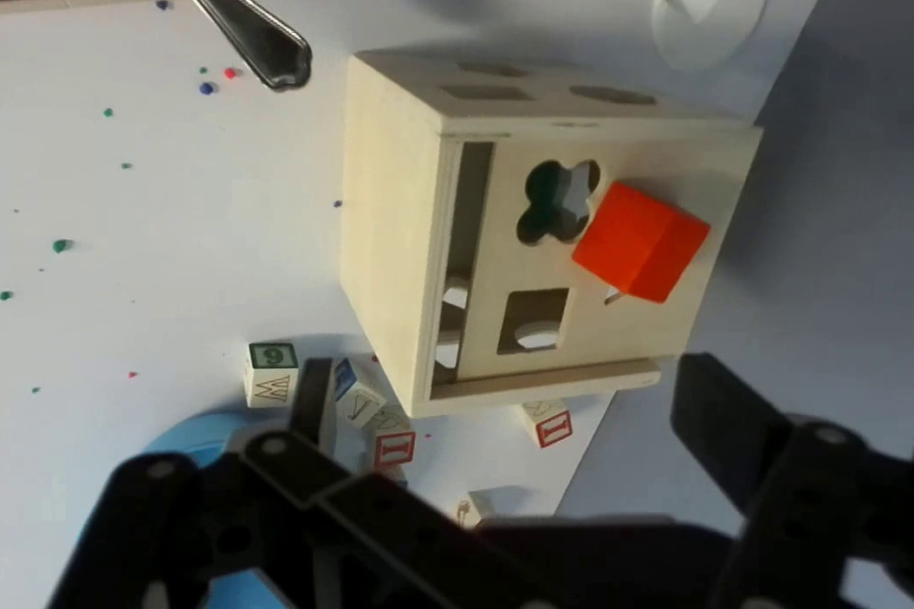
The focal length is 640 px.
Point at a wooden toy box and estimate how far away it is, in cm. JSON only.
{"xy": [385, 203], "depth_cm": 30.5}
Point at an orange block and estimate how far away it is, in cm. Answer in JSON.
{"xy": [639, 242], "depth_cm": 26.3}
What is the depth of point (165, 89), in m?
0.323
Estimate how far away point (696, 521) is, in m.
0.465
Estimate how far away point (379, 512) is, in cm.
8.9
